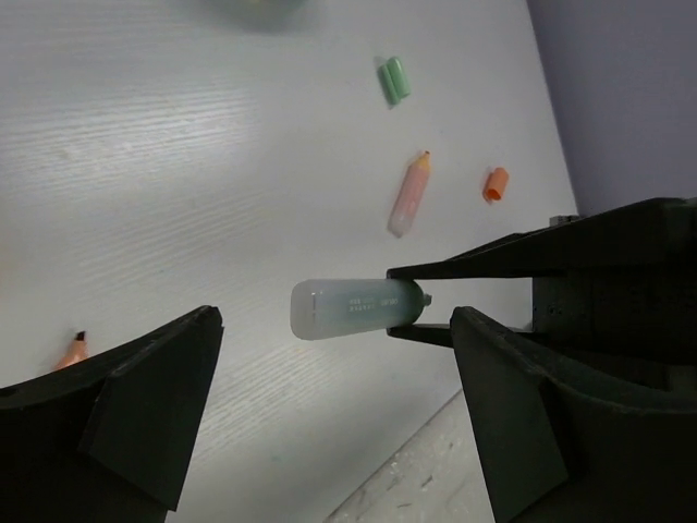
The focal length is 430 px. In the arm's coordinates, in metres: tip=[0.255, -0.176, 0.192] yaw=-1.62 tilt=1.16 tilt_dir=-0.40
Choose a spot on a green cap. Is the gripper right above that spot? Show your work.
Green cap: pixel (394, 80)
Where the gripper would land: (315, 315)
Offset right in the image ~ 0.194 m
Offset up in the image ~ 0.248 m
Image right, in the arm's axes = (cos(yaw), sin(yaw)) = (cos(-1.62), sin(-1.62)) = (-0.049, -0.999)
Image up, in the arm's axes = (-sin(yaw), cos(yaw)) = (0.999, -0.049)
Move = offset right * image right + offset up * image up = 0.194 * (-0.049, -0.999) + 0.248 * (0.999, -0.049) = (0.238, -0.206) m
Target = tip + move = (0.255, -0.176) + (0.238, -0.206) = (0.493, -0.382) m
Length of the move = sqrt(0.238**2 + (-0.206)**2) = 0.315 m
Lined up (within 0.02 m)? 0.315 >= 0.02, so no
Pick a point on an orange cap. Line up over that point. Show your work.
Orange cap: pixel (496, 183)
Where the gripper would land: (315, 315)
Offset right in the image ~ 0.373 m
Offset up in the image ~ 0.178 m
Image right, in the arm's axes = (cos(yaw), sin(yaw)) = (cos(-1.62), sin(-1.62)) = (-0.049, -0.999)
Image up, in the arm's axes = (-sin(yaw), cos(yaw)) = (0.999, -0.049)
Move = offset right * image right + offset up * image up = 0.373 * (-0.049, -0.999) + 0.178 * (0.999, -0.049) = (0.160, -0.381) m
Target = tip + move = (0.255, -0.176) + (0.160, -0.381) = (0.415, -0.557) m
Length of the move = sqrt(0.160**2 + (-0.381)**2) = 0.413 m
Lined up before the move (within 0.02 m)? 0.413 >= 0.02, so no
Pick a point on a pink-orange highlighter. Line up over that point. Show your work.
Pink-orange highlighter: pixel (410, 194)
Where the gripper would land: (315, 315)
Offset right in the image ~ 0.220 m
Offset up in the image ~ 0.134 m
Image right, in the arm's axes = (cos(yaw), sin(yaw)) = (cos(-1.62), sin(-1.62)) = (-0.049, -0.999)
Image up, in the arm's axes = (-sin(yaw), cos(yaw)) = (0.999, -0.049)
Move = offset right * image right + offset up * image up = 0.220 * (-0.049, -0.999) + 0.134 * (0.999, -0.049) = (0.123, -0.226) m
Target = tip + move = (0.255, -0.176) + (0.123, -0.226) = (0.378, -0.402) m
Length of the move = sqrt(0.123**2 + (-0.226)**2) = 0.257 m
Lined up before the move (within 0.02 m)? 0.257 >= 0.02, so no
